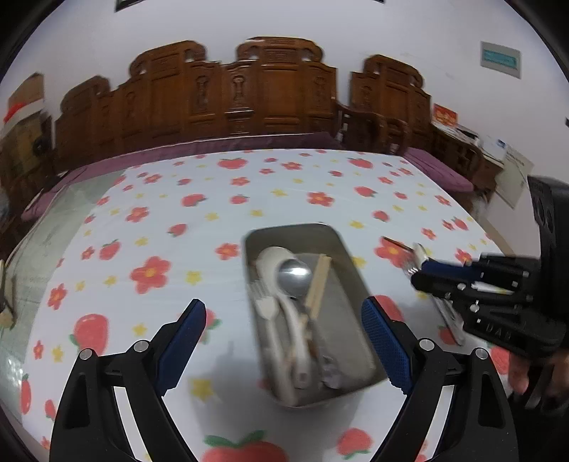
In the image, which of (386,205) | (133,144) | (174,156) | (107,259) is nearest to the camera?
(107,259)

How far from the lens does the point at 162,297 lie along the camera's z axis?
9.93 inches

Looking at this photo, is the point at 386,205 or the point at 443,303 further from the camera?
the point at 386,205

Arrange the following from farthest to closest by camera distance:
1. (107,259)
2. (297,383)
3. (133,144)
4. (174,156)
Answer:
(133,144)
(174,156)
(107,259)
(297,383)

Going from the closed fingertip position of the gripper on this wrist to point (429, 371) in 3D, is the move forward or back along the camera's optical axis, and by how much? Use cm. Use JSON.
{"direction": "back", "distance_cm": 7.8}

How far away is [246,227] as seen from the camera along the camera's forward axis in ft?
1.196

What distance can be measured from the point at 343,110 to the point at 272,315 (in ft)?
3.869

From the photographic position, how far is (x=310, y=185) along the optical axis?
485 mm

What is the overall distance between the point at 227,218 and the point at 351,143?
0.888m

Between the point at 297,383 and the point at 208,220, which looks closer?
the point at 297,383

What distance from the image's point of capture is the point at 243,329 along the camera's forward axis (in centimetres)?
23.2

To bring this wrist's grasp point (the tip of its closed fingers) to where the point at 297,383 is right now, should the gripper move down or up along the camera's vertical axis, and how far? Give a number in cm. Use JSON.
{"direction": "down", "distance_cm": 10.3}

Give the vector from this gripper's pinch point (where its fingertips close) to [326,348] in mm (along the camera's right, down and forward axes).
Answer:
(47, 82, 85)

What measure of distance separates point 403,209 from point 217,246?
0.394 metres

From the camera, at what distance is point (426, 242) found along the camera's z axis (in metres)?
0.360

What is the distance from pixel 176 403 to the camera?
15.7 centimetres

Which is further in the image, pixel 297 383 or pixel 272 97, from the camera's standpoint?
pixel 272 97

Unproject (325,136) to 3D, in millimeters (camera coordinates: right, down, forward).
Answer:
(244, -618, 1166)

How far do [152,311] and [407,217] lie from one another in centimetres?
49.4

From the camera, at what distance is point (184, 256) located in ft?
1.016

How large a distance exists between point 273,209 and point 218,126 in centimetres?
100.6

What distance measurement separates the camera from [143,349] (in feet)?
0.211

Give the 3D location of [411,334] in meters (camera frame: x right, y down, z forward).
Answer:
(0.055, 0.040, 0.076)

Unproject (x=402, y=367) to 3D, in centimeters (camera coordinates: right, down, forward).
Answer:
(4.5, 4.8, 6.4)

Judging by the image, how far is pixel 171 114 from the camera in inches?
40.21

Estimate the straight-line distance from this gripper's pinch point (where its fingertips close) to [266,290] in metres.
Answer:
0.130

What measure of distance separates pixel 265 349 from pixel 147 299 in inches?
6.83
